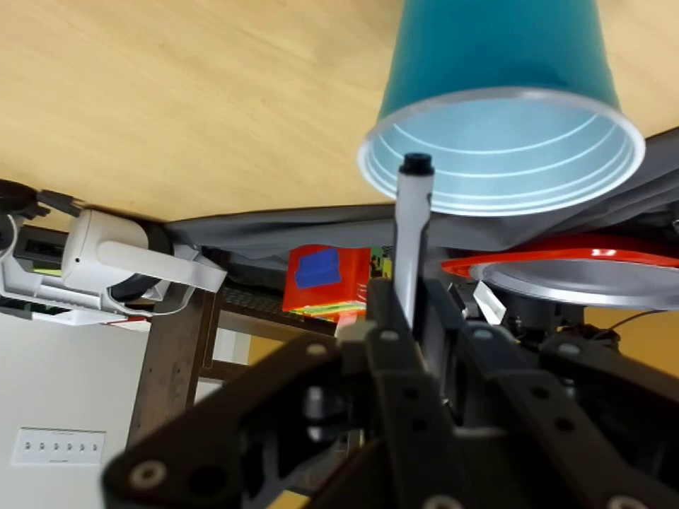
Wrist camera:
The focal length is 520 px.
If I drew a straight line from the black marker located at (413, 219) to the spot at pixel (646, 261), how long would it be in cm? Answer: 41 centimetres
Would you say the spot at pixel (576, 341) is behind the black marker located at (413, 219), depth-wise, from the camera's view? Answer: no
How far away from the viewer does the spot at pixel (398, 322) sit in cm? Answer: 14 centimetres
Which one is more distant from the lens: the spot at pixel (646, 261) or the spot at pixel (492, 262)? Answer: the spot at pixel (492, 262)
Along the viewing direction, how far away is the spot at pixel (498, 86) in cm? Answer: 16 centimetres
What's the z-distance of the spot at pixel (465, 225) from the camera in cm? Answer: 52 centimetres
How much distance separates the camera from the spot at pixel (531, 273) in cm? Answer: 67 centimetres
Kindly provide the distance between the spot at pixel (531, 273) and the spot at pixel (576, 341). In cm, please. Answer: 58 centimetres
